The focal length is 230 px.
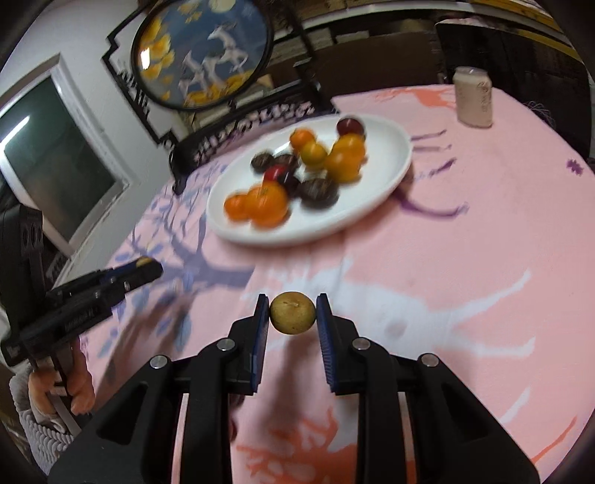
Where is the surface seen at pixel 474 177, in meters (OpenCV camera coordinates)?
(0.191, -0.070, 0.180)

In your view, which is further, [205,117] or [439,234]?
[205,117]

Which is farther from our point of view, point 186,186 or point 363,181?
point 186,186

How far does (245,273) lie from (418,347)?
165mm

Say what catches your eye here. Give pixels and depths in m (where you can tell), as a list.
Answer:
- pale cup (473, 97)
- similar tan fruit (292, 312): 0.115 m
- round painted screen (203, 52)
- white oval plate (372, 197): 0.169 m

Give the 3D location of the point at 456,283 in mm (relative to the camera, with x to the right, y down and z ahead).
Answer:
(115, 28, 132)

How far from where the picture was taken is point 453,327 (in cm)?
11.4

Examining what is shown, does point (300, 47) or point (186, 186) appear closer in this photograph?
point (186, 186)

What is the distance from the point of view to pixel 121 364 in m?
0.196

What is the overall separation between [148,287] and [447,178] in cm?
39.9

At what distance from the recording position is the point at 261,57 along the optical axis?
0.345m

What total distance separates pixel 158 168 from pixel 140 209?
0.283 metres

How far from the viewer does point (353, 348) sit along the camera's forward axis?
74 mm

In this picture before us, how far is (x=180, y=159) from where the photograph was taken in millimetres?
472

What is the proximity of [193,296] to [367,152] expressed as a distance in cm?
27.2

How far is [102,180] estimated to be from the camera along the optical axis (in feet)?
3.185

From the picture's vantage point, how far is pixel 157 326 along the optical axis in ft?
0.712

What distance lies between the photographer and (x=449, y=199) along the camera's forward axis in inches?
7.00
